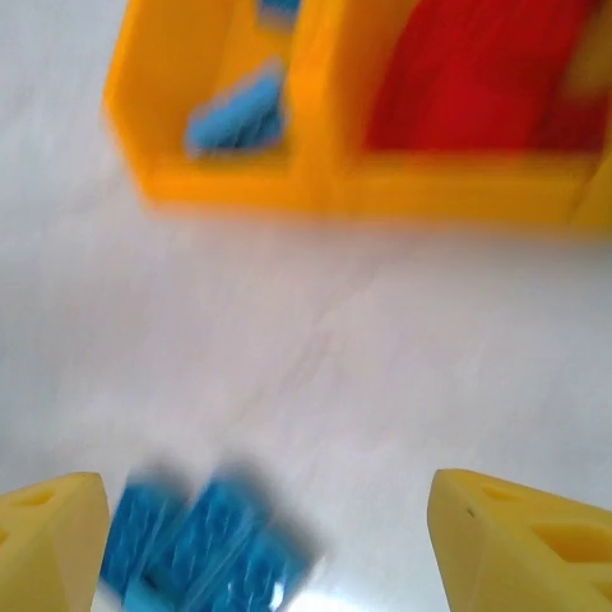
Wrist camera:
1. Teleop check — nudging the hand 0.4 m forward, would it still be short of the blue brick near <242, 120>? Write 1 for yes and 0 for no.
0
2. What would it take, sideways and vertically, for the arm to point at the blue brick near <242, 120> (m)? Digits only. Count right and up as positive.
[-0.011, 0.044]
